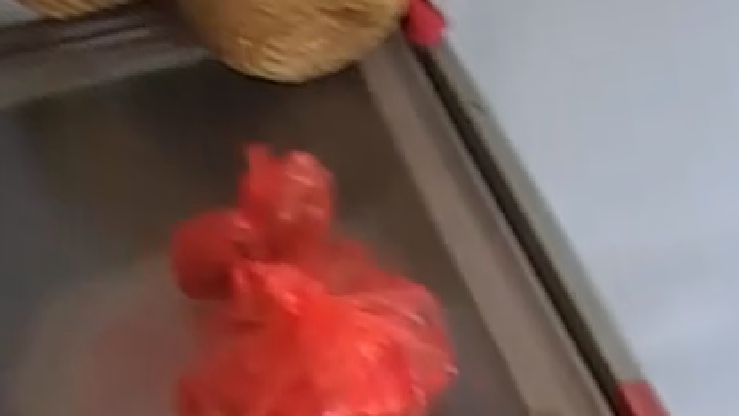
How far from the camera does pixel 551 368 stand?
0.543 metres

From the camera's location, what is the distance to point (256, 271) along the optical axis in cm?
48.8

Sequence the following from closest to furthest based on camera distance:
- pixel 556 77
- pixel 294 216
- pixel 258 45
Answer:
pixel 294 216, pixel 258 45, pixel 556 77

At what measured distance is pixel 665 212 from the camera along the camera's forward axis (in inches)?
49.11

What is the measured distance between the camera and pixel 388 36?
2.355 ft

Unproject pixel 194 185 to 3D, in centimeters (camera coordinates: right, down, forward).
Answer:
(-11.8, -1.5, 74.6)

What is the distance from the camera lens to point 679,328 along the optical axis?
135.7 cm

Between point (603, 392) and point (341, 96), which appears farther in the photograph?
point (341, 96)

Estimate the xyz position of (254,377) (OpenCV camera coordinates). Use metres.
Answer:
(-0.051, 0.077, 0.490)

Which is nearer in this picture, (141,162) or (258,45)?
(258,45)

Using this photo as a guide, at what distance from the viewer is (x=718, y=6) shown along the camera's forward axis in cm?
103.2

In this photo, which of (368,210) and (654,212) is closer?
(368,210)

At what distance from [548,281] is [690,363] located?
88.7 cm

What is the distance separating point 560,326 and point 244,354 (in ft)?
0.556

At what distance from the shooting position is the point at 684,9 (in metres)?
1.030

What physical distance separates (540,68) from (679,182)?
0.268 m

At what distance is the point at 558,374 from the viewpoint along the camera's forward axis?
0.539 m

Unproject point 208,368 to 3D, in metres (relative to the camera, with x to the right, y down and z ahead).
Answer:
(-0.074, 0.074, 0.504)

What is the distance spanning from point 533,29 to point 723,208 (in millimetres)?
394

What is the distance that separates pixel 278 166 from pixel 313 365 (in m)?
0.138

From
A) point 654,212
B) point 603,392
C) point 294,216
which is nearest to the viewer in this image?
point 603,392

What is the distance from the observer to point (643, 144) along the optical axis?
1179 millimetres

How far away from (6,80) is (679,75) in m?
0.663
